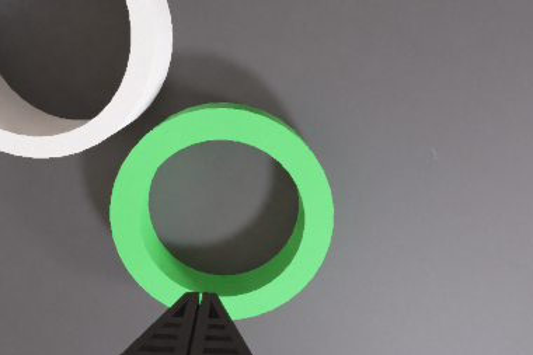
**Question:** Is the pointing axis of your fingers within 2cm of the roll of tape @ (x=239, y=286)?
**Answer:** No.

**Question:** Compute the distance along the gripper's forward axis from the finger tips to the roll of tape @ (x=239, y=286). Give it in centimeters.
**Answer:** Roughly 9.5cm.

